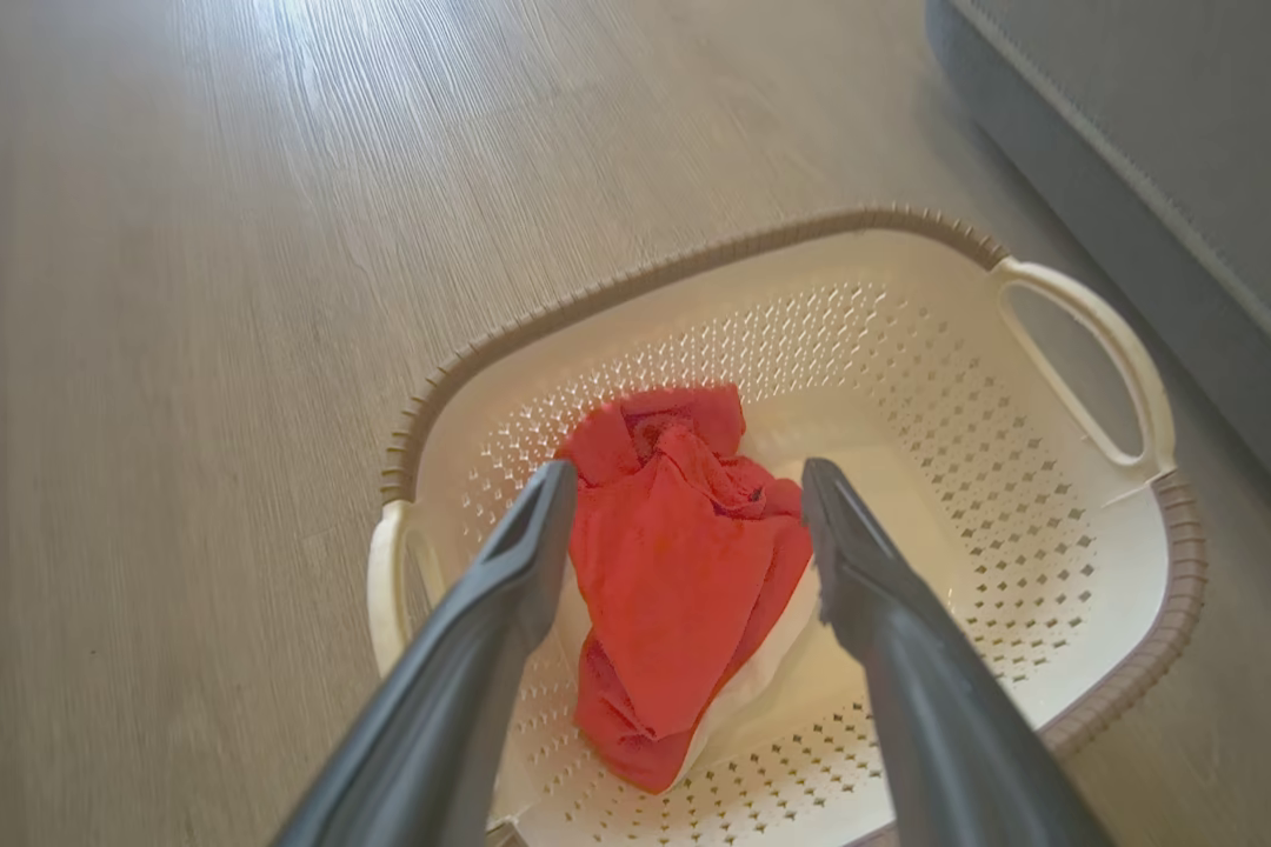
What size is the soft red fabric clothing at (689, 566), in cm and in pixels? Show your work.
Real size ~ 16.3 cm
Endpoints: (678, 390), (699, 720)
Size in the image = sqrt((699 - 678)**2 + (720 - 390)**2) = 331 px
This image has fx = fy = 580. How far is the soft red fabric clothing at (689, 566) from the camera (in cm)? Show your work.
Distance = focal length * real size / size in the image = 580 * 16.3 / 331 = 28.6 cm
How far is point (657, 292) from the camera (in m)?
0.264
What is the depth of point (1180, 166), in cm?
30.7
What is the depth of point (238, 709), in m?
0.313
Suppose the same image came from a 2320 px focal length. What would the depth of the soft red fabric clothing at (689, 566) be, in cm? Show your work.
Distance = focal length * real size / size in the image = 2320 * 16.3 / 331 = 114.2 cm
